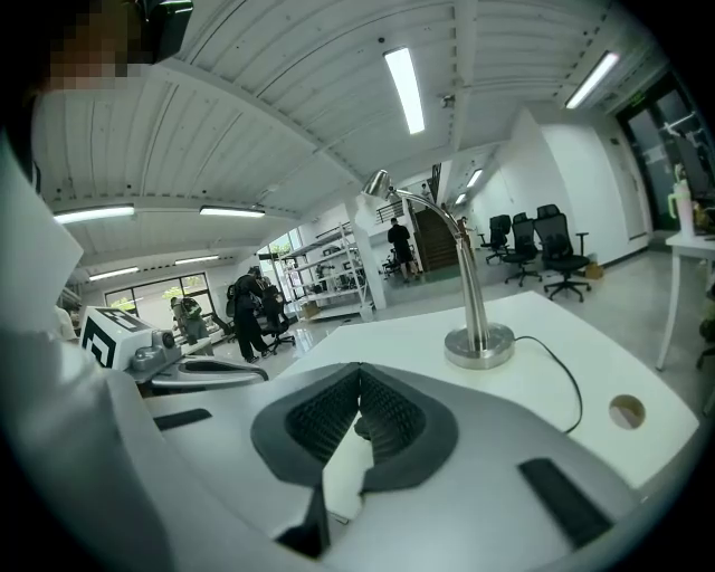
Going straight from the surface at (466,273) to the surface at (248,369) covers 38 cm.
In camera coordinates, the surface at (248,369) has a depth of 14 cm.
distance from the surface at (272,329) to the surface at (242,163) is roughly 276 cm
